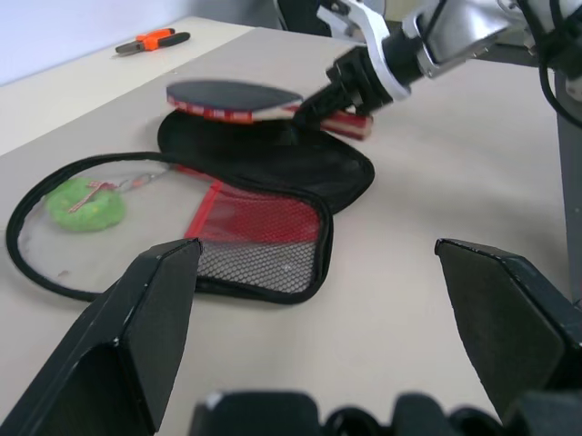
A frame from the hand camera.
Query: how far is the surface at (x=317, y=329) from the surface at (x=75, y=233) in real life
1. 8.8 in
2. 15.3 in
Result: 1. 8.8 in
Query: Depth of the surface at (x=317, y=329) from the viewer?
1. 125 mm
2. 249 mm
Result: 2. 249 mm
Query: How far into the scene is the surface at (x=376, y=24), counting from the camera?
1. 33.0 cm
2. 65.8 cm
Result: 1. 33.0 cm
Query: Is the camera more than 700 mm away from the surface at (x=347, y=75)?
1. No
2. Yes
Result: 1. No
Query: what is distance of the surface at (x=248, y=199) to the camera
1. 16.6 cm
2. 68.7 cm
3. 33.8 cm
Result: 3. 33.8 cm
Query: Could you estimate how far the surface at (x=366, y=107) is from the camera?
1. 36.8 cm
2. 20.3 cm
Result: 1. 36.8 cm
